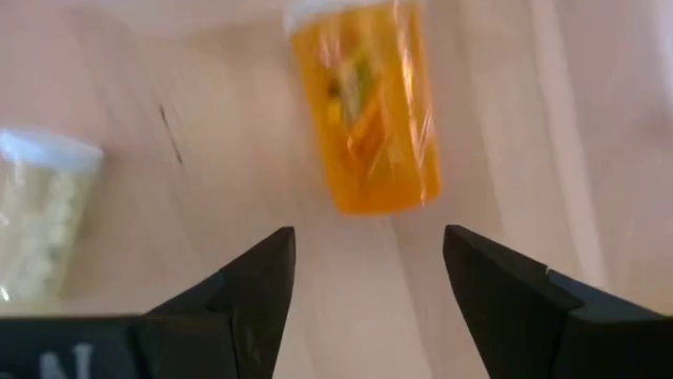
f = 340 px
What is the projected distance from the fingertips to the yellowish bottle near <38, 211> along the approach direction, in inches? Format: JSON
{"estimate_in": 0.4}

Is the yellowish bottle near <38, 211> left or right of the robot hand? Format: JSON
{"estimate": "left"}

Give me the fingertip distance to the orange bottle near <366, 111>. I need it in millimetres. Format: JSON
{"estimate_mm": 43}

